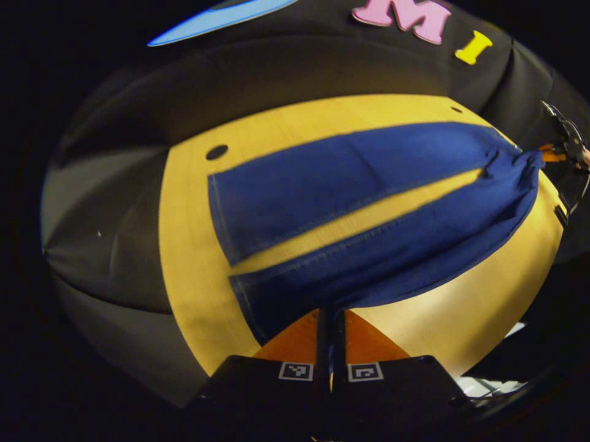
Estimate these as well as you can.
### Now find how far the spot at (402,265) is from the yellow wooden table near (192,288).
28.3 cm

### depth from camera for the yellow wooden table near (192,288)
24.0 cm

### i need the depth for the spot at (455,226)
21.8 cm

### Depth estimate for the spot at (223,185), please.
31.6 cm

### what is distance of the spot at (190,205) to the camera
31.1 cm

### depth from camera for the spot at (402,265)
20.9 cm

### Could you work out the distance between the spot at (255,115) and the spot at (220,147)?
14.0 cm

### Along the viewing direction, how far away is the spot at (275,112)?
41.6 cm

